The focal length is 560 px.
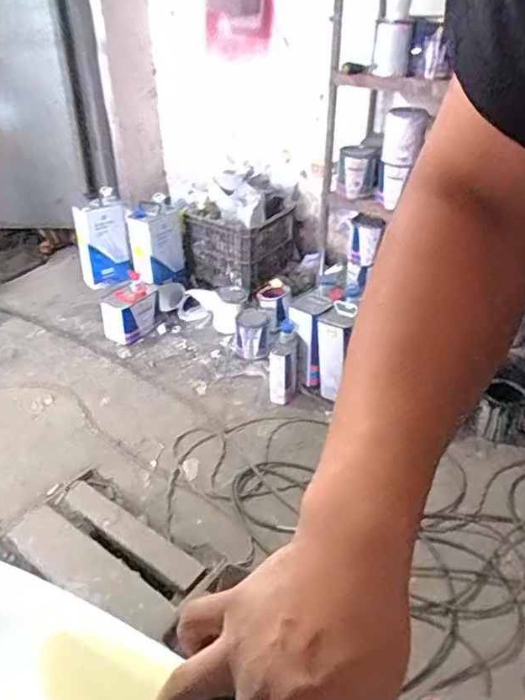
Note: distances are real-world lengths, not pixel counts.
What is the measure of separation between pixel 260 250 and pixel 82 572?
3.996 feet

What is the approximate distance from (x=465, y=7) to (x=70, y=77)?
2.316m

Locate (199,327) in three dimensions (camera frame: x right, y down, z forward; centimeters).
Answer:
(-21.2, -7.7, 186.5)

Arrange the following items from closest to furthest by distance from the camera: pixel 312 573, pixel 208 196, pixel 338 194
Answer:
pixel 312 573 < pixel 338 194 < pixel 208 196

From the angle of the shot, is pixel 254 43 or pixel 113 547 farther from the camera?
pixel 254 43

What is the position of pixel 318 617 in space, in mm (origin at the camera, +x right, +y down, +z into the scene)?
(25, 120, 255)

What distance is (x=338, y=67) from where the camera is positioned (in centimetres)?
147.5

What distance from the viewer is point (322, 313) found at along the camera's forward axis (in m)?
1.498

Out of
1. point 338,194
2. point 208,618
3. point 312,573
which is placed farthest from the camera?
point 338,194

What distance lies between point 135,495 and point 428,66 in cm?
128.5

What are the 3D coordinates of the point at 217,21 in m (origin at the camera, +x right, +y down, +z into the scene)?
(-0.166, -1.205, 2.003)

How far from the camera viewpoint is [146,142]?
228.4 centimetres

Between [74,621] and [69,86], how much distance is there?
233.2 centimetres

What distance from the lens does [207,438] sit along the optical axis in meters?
1.458

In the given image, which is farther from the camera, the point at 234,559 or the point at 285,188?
the point at 285,188

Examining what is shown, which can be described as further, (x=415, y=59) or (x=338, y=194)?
(x=338, y=194)

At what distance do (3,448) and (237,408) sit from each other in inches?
23.89

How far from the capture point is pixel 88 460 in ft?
4.476

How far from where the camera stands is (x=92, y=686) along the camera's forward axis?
1.161 feet

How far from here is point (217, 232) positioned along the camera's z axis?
198.4cm

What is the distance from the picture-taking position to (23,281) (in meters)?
2.186

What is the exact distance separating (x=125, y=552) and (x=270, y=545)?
0.304 m

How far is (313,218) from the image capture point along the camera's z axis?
2.176 metres
